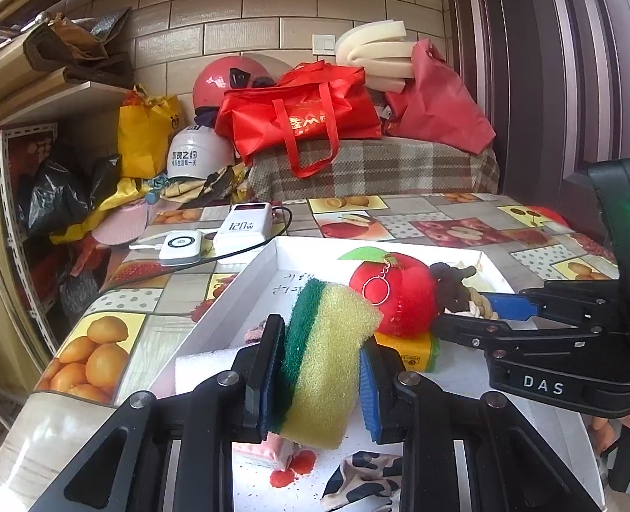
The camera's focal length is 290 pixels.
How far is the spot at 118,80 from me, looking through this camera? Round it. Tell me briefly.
25 in.
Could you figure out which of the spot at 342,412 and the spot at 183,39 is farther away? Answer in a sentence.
The spot at 183,39 is deeper.
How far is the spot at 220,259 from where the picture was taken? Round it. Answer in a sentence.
The camera is 14 in from the spot at 220,259.
